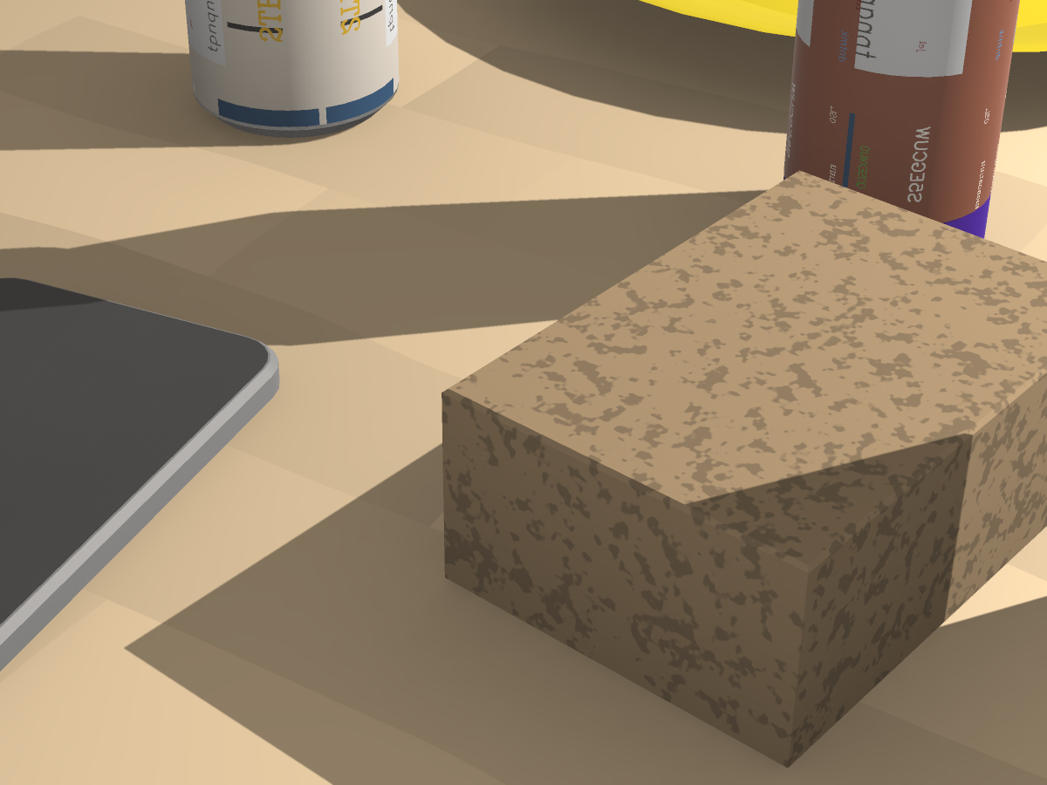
I'm wondering how far the box at <762, 458> is from the spot at pixel <948, 255>.
[a] 12.6 centimeters
[b] 7.8 centimeters
[b] 7.8 centimeters
How far away does the box at <762, 458> sit from the point where this was shot?
[a] 69.0 centimeters
[b] 34.0 centimeters
[b] 34.0 centimeters
Along the viewing direction, how far away is the spot at pixel <873, 360>?
[a] 36.5 centimeters
[b] 165.5 centimeters
[c] 77.7 centimeters
[a] 36.5 centimeters
